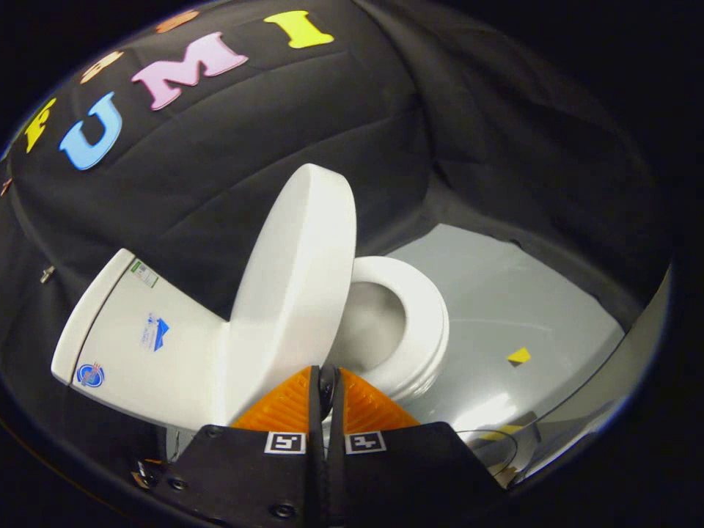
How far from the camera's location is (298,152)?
0.70 meters

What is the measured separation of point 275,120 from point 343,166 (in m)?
0.30

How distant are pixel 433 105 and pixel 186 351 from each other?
1.15 metres

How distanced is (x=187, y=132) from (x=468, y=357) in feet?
3.58

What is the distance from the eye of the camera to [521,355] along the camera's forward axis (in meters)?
0.45

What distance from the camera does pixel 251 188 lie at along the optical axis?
0.72 meters

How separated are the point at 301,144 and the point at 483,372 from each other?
916mm

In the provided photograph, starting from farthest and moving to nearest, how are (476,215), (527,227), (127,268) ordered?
(476,215), (527,227), (127,268)

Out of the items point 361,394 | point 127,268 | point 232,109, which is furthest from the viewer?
point 232,109

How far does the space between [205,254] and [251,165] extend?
1.363 feet

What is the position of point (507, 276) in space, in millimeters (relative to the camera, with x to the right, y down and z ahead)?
(493, 40, 648)

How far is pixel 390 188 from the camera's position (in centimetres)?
92.7

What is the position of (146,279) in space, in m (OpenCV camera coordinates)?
(-0.434, 0.031, 0.373)

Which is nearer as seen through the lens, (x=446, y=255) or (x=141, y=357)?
(x=141, y=357)

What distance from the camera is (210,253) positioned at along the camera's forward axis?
791mm

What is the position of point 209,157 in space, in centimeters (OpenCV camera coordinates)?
(-43.8, -39.8, 59.3)

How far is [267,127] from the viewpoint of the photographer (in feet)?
2.00

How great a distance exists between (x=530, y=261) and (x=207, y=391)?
963 millimetres

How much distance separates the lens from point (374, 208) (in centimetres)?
95.2

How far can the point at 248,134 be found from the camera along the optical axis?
0.60m

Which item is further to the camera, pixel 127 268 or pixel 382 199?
pixel 382 199

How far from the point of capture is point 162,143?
0.49 meters

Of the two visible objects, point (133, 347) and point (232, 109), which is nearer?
point (133, 347)
